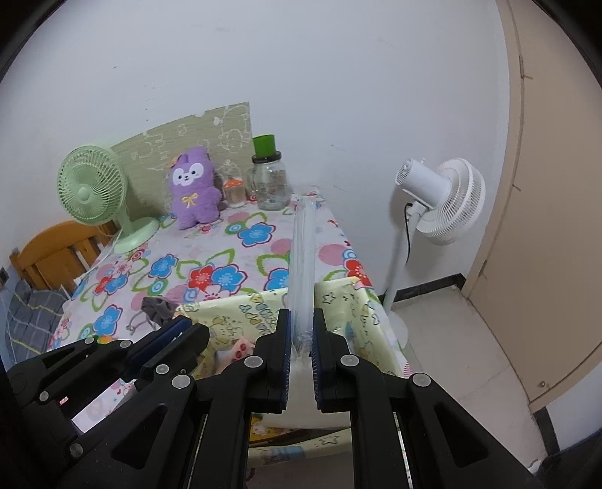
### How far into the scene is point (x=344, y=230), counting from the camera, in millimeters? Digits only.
834

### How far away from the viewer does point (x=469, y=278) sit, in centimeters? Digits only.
107.8

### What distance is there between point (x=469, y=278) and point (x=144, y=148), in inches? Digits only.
63.9

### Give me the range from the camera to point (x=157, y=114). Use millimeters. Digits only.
481

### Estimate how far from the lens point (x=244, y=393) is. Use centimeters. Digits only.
6.4

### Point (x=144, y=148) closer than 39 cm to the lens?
No

